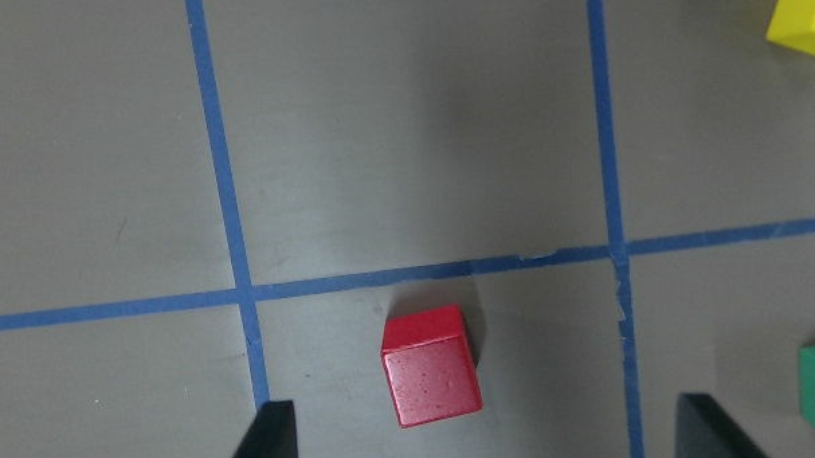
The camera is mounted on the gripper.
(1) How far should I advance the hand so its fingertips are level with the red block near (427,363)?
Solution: 18.7 cm
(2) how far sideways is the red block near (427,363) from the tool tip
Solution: left 1.7 cm
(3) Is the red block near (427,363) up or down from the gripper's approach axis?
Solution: down
